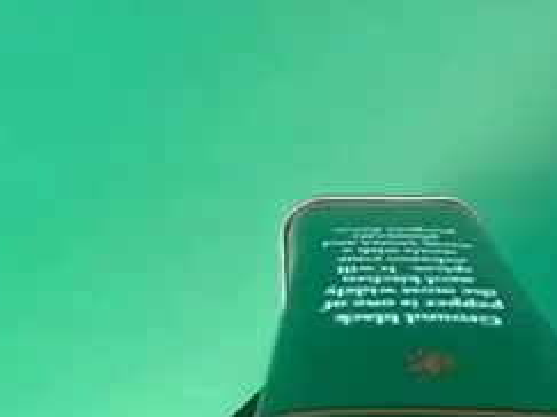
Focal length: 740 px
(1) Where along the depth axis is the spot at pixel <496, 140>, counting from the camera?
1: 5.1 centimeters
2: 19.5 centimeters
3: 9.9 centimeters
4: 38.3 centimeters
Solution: 2
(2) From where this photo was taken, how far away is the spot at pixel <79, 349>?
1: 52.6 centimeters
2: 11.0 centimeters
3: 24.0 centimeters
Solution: 3
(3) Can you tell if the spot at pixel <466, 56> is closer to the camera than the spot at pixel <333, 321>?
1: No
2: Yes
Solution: 1
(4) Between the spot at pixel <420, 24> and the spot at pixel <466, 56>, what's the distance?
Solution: 1.5 centimeters
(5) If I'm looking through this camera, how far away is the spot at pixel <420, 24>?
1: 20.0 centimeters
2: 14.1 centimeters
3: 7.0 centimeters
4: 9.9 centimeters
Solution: 1
